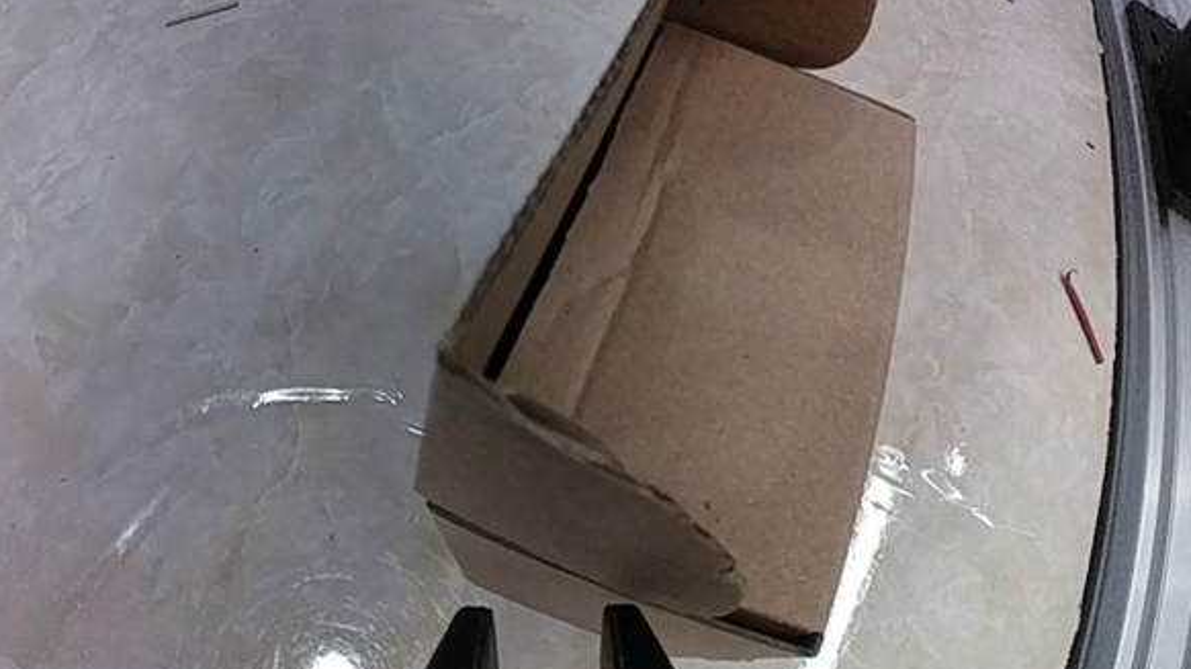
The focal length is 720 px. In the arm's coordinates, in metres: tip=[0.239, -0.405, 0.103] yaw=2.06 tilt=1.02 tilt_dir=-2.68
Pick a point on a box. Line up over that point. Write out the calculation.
Box: pixel (666, 354)
Going straight down, the gripper lands at: (532, 655)
Gap right in the picture ≈ 0.018 m
Gap up in the picture ≈ 0.039 m
Picture right, in the arm's axes = (cos(yaw), sin(yaw)) = (cos(2.06), sin(2.06)) = (-0.470, 0.883)
Picture up, in the arm's axes = (-sin(yaw), cos(yaw)) = (-0.883, -0.470)
Move = gap right × picture right + gap up × picture up = 0.018 × (-0.470, 0.883) + 0.039 × (-0.883, -0.470) = (-0.043, -0.002) m
New position = tip + move = (0.239, -0.405) + (-0.043, -0.002) = (0.196, -0.407) m
Distance to move = √((-0.043)² + (-0.002)²) = 0.043 m
Lined up already (within 0.02 m)? 0.043 ≥ 0.02, so no
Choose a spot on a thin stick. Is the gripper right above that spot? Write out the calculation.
Thin stick: pixel (193, 17)
Going straight down, the gripper lands at: (532, 655)
Gap right in the picture ≈ -0.154 m
Gap up in the picture ≈ 0.255 m
Picture right, in the arm's axes = (cos(yaw), sin(yaw)) = (cos(2.06), sin(2.06)) = (-0.470, 0.883)
Picture up, in the arm's axes = (-sin(yaw), cos(yaw)) = (-0.883, -0.470)
Move = gap right × picture right + gap up × picture up = -0.154 × (-0.470, 0.883) + 0.255 × (-0.883, -0.470) = (-0.153, -0.256) m
New position = tip + move = (0.239, -0.405) + (-0.153, -0.256) = (0.086, -0.661) m
Distance to move = √((-0.153)² + (-0.256)²) = 0.298 m
Lined up (within 0.02 m)? 0.298 ≥ 0.02, so no
